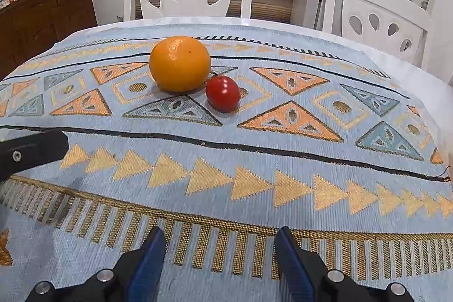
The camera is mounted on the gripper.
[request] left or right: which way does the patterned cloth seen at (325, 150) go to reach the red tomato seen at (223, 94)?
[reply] left
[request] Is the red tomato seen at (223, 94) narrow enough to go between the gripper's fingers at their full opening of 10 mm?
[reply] no
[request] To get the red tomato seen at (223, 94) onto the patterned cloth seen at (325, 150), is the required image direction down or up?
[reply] down
